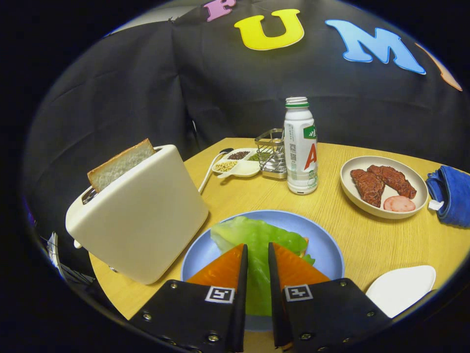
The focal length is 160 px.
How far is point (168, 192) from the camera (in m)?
0.19
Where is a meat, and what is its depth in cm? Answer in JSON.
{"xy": [381, 182], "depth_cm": 25.1}
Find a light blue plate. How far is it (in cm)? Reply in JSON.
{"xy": [324, 244], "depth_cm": 17.2}
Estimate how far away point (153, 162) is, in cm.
17.1
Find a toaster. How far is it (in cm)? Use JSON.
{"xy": [141, 220], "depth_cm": 15.3}
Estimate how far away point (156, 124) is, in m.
0.64
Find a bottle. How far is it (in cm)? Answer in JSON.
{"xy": [300, 146], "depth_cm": 25.2}
